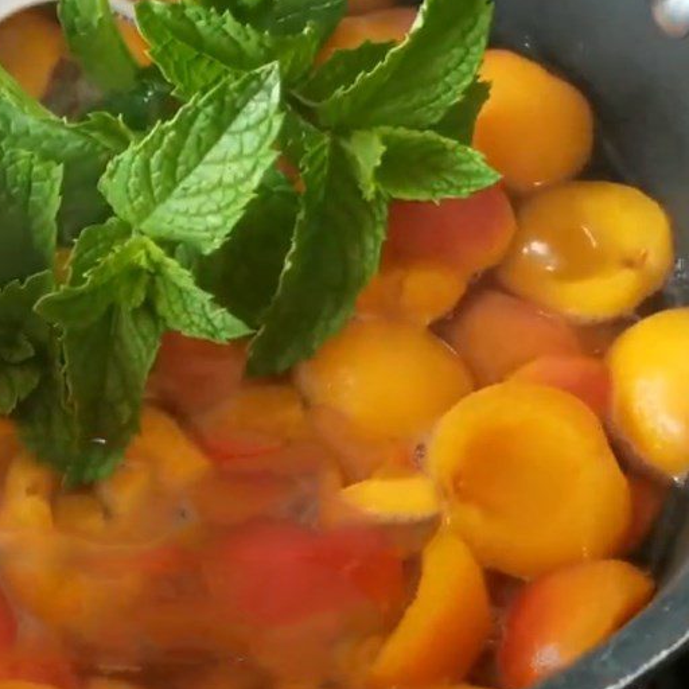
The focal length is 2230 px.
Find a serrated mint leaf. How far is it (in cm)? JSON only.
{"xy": [320, 261], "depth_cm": 44.7}
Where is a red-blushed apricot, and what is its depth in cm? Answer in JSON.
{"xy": [529, 479], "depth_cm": 45.2}
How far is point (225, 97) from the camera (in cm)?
40.4
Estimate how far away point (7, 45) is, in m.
0.530
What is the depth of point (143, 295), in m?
0.426
